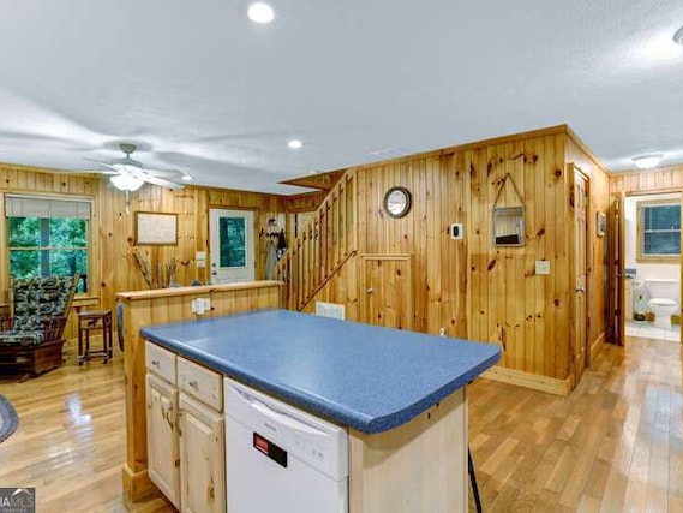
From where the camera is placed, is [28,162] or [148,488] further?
[28,162]

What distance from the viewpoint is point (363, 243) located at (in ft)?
16.5

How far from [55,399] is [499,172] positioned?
186 inches

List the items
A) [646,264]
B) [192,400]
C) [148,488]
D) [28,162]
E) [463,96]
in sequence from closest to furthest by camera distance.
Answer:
[192,400] → [148,488] → [463,96] → [28,162] → [646,264]

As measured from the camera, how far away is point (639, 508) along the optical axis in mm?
2028

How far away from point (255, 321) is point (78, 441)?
1.72 m

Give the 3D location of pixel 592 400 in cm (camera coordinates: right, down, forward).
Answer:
(221, 127, 340)

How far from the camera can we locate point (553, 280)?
3.56m

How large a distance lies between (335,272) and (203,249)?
9.25 ft

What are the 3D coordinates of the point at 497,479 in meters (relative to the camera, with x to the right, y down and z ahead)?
(0.92, 1.32, 2.29)

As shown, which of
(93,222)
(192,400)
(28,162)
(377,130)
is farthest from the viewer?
(93,222)

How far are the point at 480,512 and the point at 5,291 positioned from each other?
18.8 feet

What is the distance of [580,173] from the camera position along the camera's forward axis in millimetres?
3870

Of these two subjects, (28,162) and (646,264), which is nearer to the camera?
(28,162)

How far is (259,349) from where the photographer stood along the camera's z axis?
172 centimetres

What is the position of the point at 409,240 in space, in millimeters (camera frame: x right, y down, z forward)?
(815, -185, 4598)

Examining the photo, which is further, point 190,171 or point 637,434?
point 190,171

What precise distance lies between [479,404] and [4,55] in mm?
4063

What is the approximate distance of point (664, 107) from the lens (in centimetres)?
295

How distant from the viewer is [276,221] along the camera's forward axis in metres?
7.98

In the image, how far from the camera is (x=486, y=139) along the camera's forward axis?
3804 mm

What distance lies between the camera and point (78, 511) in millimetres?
2061

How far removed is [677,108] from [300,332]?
11.0 feet
